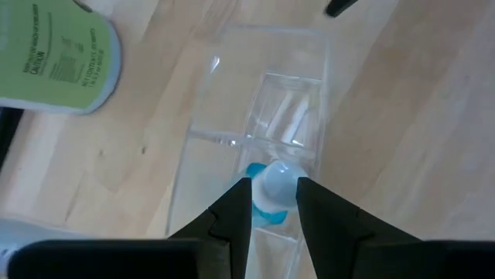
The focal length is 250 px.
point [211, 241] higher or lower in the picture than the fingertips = lower
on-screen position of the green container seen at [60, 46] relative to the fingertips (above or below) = above
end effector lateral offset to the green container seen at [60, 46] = left 14.8 centimetres
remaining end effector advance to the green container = 9.7 centimetres
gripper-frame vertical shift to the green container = up 5.9 centimetres
